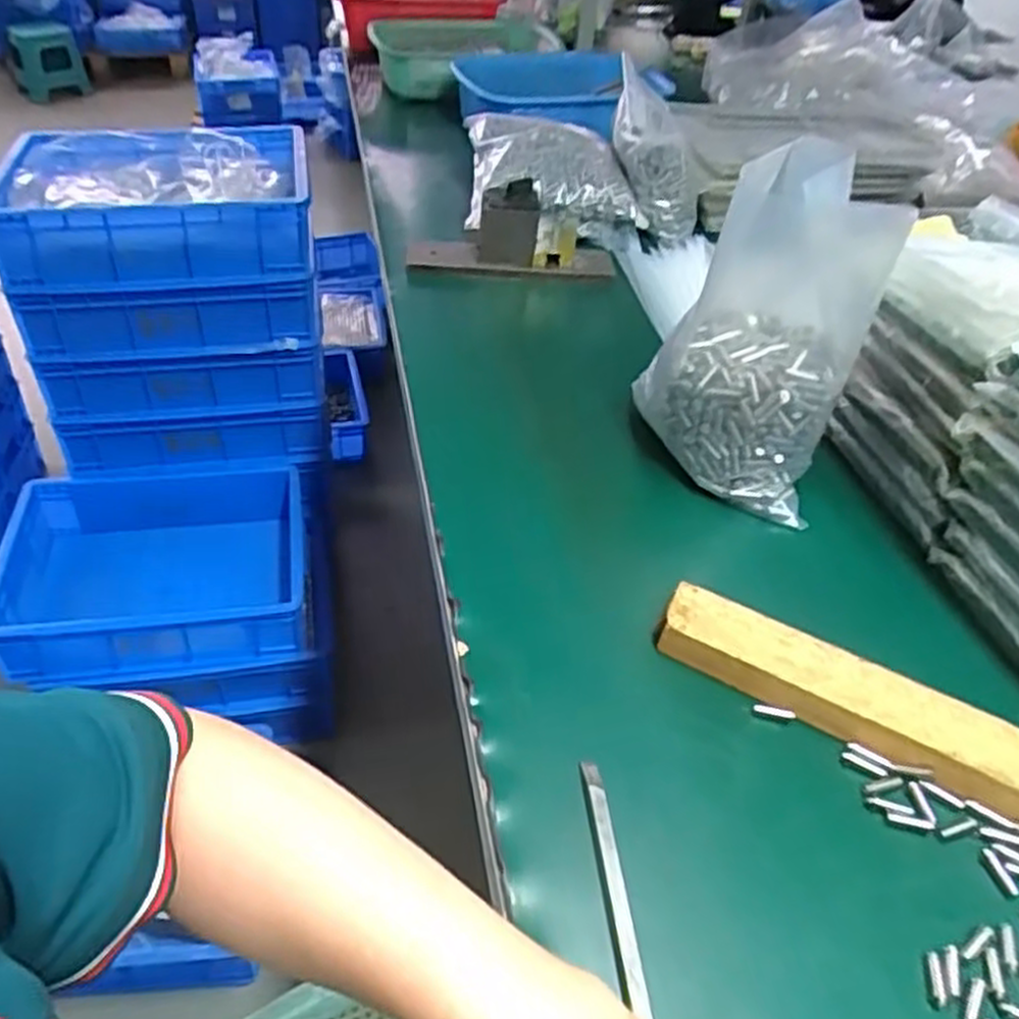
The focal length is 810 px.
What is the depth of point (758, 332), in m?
0.493
